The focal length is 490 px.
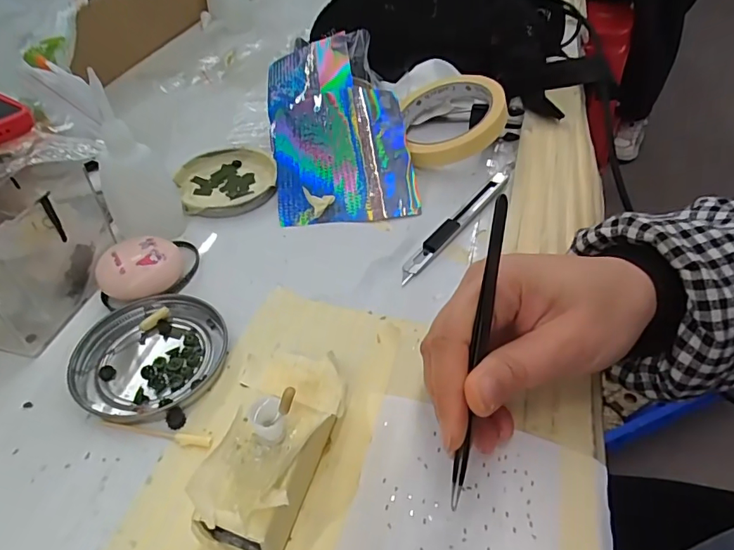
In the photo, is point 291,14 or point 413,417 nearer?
point 413,417

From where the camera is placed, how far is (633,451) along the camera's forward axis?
449mm

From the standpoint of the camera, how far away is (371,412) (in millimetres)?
246

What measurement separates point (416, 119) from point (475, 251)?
0.17 m

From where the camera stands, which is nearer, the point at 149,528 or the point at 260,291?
the point at 149,528

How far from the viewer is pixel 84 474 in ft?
0.74

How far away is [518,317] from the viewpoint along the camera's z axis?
8.68 inches

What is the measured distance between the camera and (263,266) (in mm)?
322

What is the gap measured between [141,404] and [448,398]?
0.16m

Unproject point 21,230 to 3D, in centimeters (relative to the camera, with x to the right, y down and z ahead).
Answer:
(-17.6, -2.3, 25.1)

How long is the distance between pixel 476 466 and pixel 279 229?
20.4cm

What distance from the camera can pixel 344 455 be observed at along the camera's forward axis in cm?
22.9

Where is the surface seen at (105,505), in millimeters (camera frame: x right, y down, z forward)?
(-115, 101, 215)

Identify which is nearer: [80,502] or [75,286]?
[80,502]

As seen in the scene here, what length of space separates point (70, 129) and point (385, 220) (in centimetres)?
22.2

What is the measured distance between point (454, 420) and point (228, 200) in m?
0.25

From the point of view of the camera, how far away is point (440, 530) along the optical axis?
205mm

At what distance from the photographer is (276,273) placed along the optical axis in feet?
1.04

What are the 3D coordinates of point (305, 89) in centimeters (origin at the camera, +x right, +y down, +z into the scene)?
(-5.1, -15.4, 40.8)

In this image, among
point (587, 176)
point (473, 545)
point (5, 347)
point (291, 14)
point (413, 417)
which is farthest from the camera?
point (291, 14)

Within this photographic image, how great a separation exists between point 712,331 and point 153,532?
26.3cm

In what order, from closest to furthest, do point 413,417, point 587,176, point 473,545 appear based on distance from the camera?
1. point 473,545
2. point 413,417
3. point 587,176

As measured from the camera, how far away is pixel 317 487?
217 millimetres
